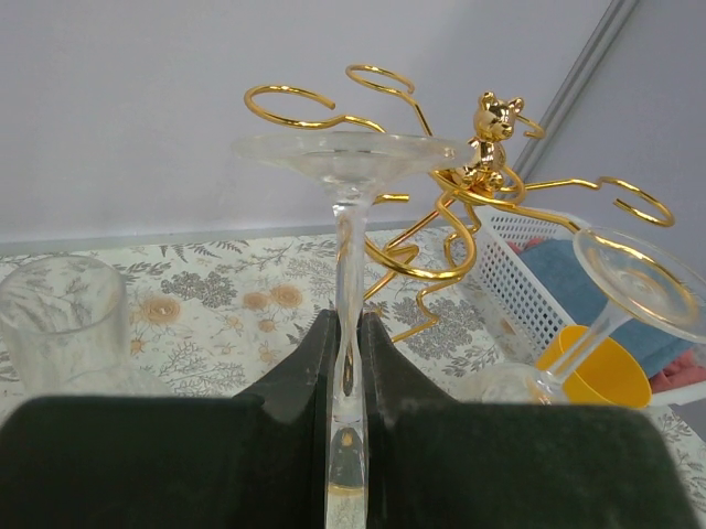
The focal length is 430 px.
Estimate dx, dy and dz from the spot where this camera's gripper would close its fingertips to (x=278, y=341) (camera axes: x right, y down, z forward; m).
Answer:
(-0.083, 0.061, 0.335)

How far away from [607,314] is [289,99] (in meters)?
0.45

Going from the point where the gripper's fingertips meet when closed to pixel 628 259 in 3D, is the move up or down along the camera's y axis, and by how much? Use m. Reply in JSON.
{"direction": "up", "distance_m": 0.023}

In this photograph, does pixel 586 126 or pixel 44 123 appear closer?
pixel 44 123

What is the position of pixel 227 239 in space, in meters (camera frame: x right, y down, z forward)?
(-0.175, -0.042, 0.586)

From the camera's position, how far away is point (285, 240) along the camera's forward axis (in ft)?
2.04

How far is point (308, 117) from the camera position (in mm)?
553

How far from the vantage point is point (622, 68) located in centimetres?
66.8

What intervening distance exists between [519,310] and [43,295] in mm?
539

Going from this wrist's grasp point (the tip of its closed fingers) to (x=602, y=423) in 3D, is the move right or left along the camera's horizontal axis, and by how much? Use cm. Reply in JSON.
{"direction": "right", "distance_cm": 2.3}

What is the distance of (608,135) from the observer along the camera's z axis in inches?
27.52

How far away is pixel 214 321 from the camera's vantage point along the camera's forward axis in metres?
0.48

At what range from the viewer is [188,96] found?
0.47m

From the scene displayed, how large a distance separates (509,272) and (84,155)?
21.09 inches

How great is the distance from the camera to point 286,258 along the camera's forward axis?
0.59 meters

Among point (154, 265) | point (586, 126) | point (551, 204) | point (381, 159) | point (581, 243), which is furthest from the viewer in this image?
point (551, 204)

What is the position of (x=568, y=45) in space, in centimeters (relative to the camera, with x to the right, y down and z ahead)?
(33.4, -35.3, 66.5)

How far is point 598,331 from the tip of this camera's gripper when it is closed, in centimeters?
12.7

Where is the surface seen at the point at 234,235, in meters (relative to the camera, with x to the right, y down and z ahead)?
(-0.170, -0.049, 0.600)

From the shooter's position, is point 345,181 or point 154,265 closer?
point 345,181

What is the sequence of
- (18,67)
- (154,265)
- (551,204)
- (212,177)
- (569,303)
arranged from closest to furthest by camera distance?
1. (18,67)
2. (154,265)
3. (212,177)
4. (569,303)
5. (551,204)

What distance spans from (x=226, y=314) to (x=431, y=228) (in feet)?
1.38

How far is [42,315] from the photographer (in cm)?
20.2

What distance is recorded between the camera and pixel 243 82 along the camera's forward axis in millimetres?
483

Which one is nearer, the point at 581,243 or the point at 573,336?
the point at 581,243

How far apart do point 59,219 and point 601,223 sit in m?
0.80

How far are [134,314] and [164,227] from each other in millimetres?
161
